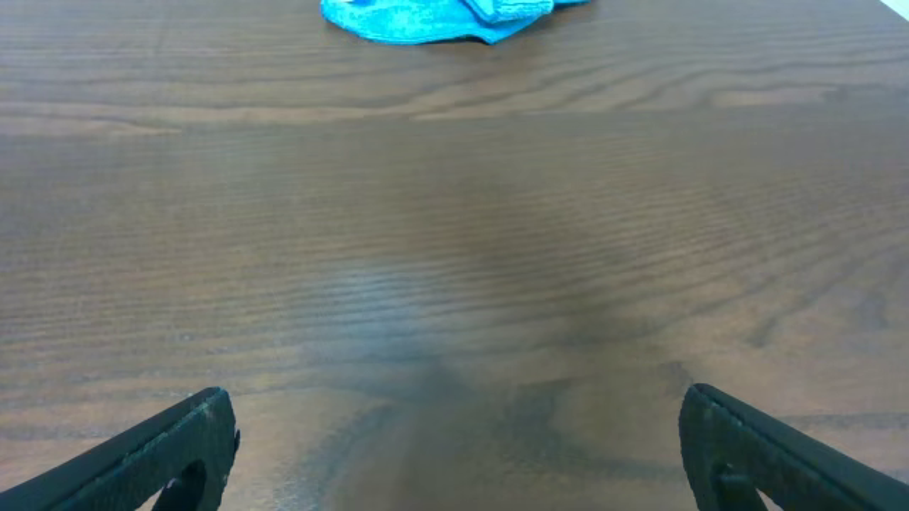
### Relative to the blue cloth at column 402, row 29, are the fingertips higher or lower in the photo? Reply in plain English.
The fingertips are lower in the photo.

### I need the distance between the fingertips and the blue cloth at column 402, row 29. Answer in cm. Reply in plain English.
The blue cloth at column 402, row 29 sits 31.8 centimeters from the gripper's fingertips.

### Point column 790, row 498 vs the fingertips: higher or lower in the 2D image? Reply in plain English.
Point column 790, row 498 is lower in the 2D image.

